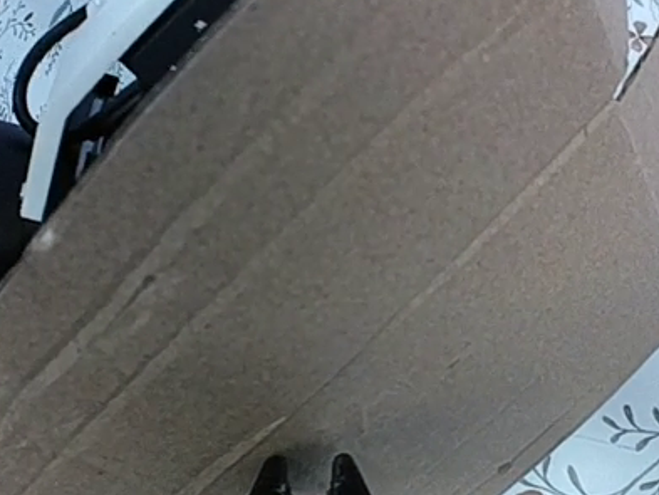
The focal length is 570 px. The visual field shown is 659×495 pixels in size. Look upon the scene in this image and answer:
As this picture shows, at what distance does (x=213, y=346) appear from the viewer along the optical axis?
0.081 metres

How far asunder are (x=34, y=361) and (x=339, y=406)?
54 millimetres

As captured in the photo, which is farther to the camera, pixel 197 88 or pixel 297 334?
pixel 297 334

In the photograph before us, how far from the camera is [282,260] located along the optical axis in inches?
3.04

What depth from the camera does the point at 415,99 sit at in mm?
71

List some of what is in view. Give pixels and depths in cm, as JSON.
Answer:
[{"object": "big panel", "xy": [347, 203], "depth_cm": 7.6}]

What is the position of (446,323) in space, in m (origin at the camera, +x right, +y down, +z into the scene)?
(0.021, 0.014, 0.101)

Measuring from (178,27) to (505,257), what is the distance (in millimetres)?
82

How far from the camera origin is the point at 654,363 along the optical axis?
180 millimetres

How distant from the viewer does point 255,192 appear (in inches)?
2.72

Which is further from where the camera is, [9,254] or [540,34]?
[9,254]

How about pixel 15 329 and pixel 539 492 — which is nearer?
pixel 15 329

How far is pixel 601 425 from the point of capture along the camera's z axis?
18.3cm

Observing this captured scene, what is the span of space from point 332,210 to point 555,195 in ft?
0.144

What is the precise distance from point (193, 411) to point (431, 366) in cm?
4.5

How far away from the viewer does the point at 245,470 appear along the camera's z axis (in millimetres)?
101

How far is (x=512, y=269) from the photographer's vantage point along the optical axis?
0.101 metres

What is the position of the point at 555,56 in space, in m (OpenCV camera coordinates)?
(0.034, -0.028, 0.077)
